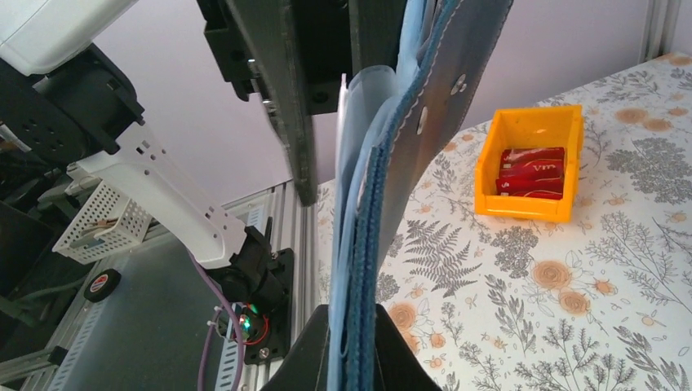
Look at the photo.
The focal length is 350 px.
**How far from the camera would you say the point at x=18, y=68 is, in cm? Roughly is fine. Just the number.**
27

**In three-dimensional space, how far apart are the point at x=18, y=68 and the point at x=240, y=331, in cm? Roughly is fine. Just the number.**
40

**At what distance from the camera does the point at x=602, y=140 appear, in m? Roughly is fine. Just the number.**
0.54

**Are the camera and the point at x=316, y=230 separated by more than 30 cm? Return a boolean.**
True

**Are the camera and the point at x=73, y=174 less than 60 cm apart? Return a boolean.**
False

